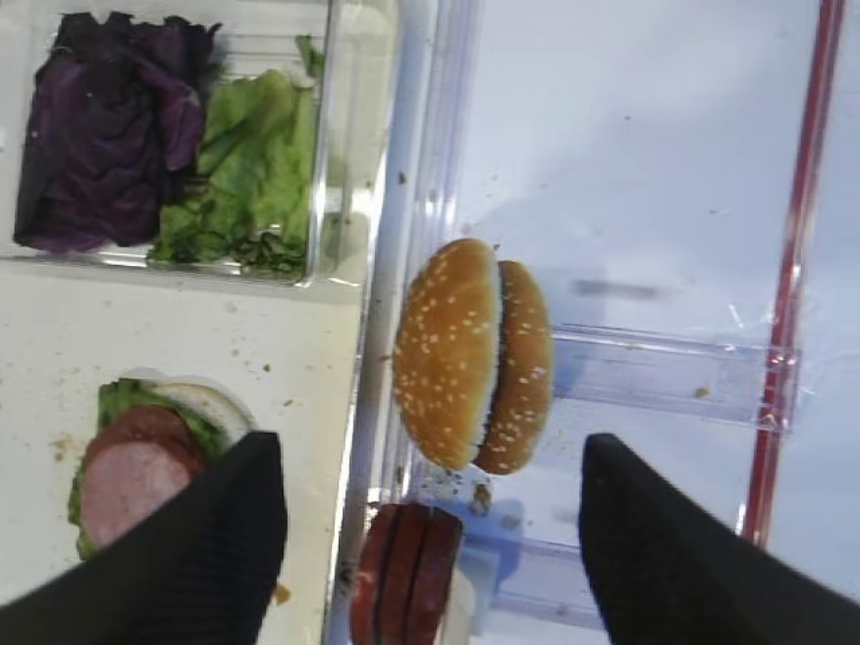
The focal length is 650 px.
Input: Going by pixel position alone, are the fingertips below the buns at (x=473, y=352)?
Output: Yes.
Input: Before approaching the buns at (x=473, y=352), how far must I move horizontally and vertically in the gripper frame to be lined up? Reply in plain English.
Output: The sideways and vertical offset from the gripper's axis to the buns at (x=473, y=352) is 0.015 m right and 0.027 m down.
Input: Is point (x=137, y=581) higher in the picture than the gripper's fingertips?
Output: No.
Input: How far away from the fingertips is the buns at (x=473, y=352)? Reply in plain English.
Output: Right now, the buns at (x=473, y=352) are 0.112 m from the gripper tips.
